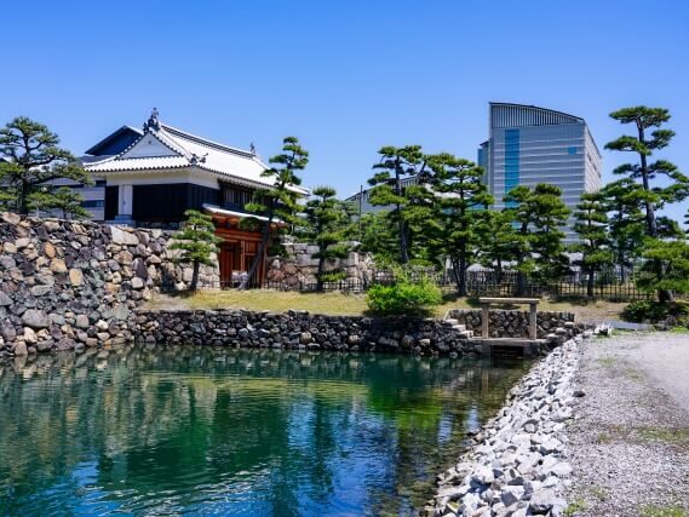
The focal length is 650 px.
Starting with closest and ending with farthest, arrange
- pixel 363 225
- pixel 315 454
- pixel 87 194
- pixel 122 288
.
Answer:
pixel 315 454, pixel 122 288, pixel 363 225, pixel 87 194

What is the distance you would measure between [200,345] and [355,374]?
24.4 feet

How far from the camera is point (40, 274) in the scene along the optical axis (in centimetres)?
1887

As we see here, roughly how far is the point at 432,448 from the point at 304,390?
5.14 meters

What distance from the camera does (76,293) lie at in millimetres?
20215

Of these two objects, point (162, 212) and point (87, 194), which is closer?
point (162, 212)

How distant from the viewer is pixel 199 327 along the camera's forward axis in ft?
73.2

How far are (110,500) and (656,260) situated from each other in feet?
65.5

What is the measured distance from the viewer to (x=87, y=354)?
19064 mm

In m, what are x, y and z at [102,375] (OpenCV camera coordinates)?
(-5.73, 2.78, 15.15)

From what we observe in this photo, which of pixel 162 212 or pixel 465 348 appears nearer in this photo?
pixel 465 348

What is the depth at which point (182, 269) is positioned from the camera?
25568mm

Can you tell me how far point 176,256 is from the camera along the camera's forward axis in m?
25.1

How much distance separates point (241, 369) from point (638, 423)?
11.6 metres

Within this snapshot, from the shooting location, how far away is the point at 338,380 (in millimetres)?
15556

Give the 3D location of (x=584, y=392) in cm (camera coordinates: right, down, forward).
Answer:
(317, 178, 864)

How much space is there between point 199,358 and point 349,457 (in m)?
10.8

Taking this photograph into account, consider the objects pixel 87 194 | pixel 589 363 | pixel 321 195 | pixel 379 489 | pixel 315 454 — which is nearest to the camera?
pixel 379 489

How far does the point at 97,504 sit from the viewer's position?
6.88 metres

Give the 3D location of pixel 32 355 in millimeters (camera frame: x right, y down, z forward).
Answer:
(-8847, 2743, 18094)

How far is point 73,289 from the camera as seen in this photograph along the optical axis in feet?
66.0

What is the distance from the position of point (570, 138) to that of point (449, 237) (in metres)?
15.3
